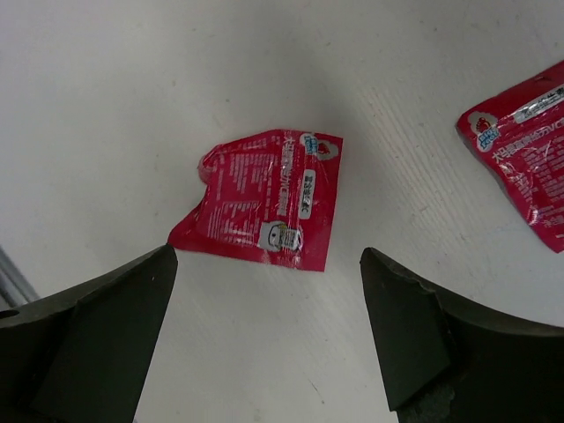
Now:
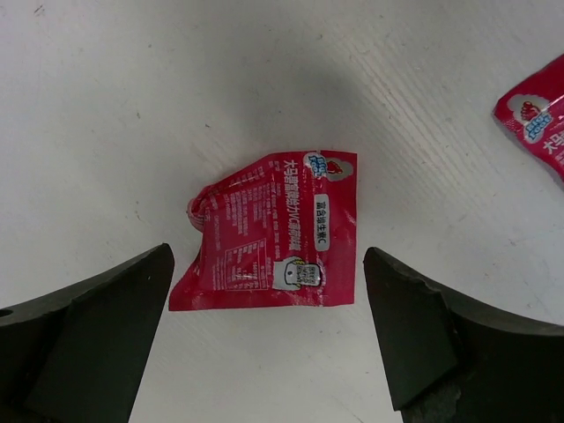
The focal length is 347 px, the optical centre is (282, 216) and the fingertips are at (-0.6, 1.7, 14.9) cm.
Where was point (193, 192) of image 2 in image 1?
[206, 150]
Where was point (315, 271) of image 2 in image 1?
[295, 236]
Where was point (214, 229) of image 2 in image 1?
[217, 181]
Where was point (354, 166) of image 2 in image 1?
[340, 149]
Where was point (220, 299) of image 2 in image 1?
[212, 246]
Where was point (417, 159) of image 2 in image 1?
[392, 153]
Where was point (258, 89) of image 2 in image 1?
[273, 77]
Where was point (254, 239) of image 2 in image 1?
[249, 199]
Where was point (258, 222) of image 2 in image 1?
[255, 185]
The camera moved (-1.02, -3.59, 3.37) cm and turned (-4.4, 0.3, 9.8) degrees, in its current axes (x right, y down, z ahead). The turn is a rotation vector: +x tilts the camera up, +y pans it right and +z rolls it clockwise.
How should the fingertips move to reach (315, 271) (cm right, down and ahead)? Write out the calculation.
Same point in image 1: (295, 236)
Lens distortion: small
Without the rotation = (295, 236) rotated by (4.4, -0.3, -9.8) degrees = (294, 207)
Parallax in y = 207 - 271 = -64 px
Pixels from centre = 207 - 216 = -9 px
Depth = (focal length × move down - pixels from centre × move ahead) / parallax = (347 × (-3.59) - (-9) × 3.37) / (-64) = (-1245.73 - (-30.33)) / (-64) = -1215.4 / (-64) = 19.0 cm
Right of the camera = (x - centre x) × depth / focal length = (315 - 282) × 19.0 / 347 = 1.8 cm
Down from the camera = (y - centre y) × depth / focal length = (271 - 216) × 19.0 / 347 = 3.0 cm
Offset = (right, down, depth) - fingertips = (1.8, 3.0, 19.0) - (-0.6, 1.7, 14.9) = (2.4, 1.3, 4.1) cm
Between the fingers? no
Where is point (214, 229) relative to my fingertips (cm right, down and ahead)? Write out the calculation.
Same point in image 1: (217, 181)
Lens distortion: small
Without the rotation = (217, 181) rotated by (4.4, -0.3, -9.8) degrees = (207, 166)
Parallax in y = 166 - 229 = -63 px
Pixels from centre = 166 - 216 = -50 px
Depth = (focal length × move down - pixels from centre × move ahead) / parallax = (347 × (-3.59) - (-50) × 3.37) / (-63) = (-1245.73 - (-168.5)) / (-63) = -1077.23 / (-63) = 17.1 cm
Right of the camera = (x - centre x) × depth / focal length = (214 - 282) × 17.1 / 347 = -3.4 cm
Down from the camera = (y - centre y) × depth / focal length = (229 - 216) × 17.1 / 347 = 0.6 cm
Offset = (right, down, depth) - fingertips = (-3.4, 0.6, 17.1) - (-0.6, 1.7, 14.9) = (-2.8, -1.1, 2.2) cm
Between the fingers? no
